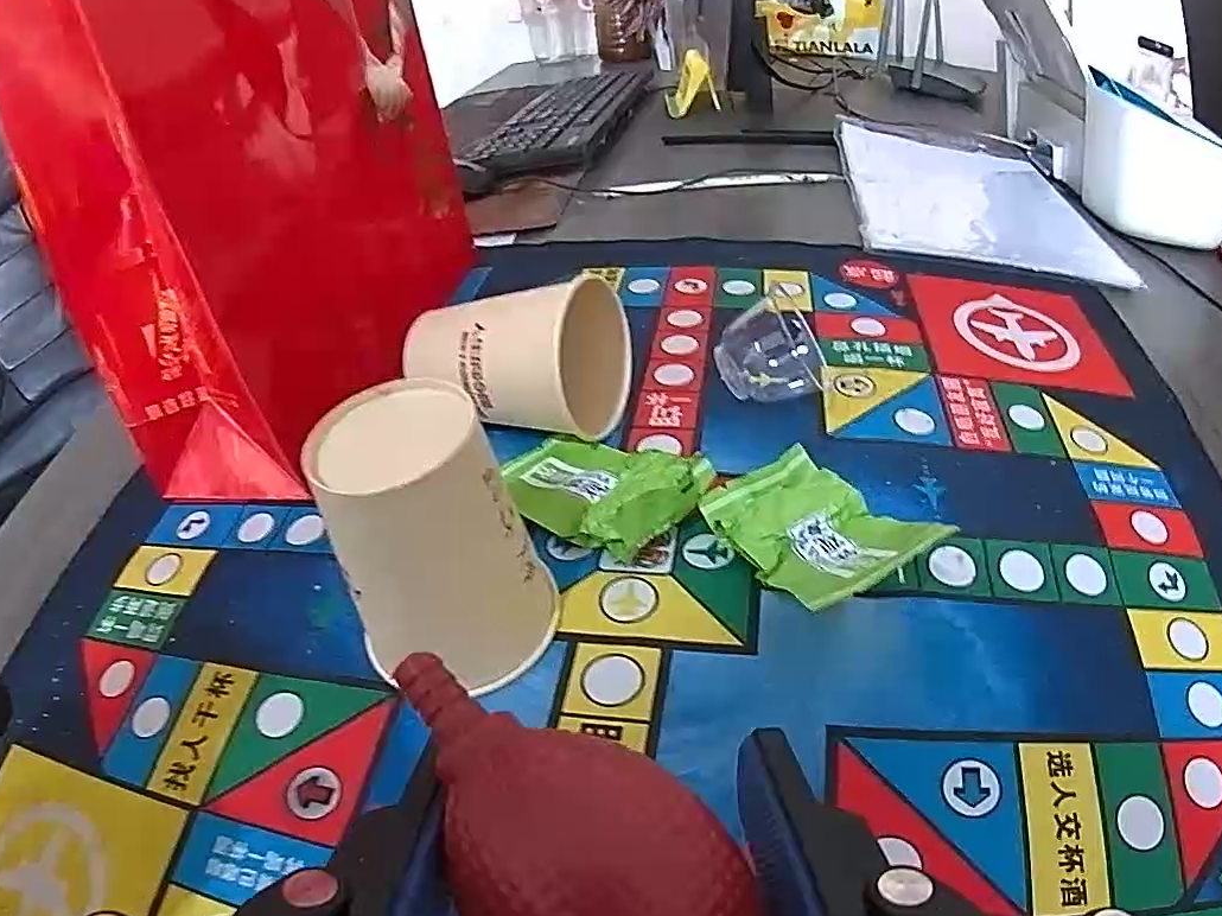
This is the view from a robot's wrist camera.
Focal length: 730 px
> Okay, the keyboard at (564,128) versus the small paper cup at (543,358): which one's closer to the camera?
small paper cup
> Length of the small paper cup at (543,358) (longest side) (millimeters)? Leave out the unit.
104
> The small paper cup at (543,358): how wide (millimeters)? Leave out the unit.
58
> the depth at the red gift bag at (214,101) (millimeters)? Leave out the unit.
234
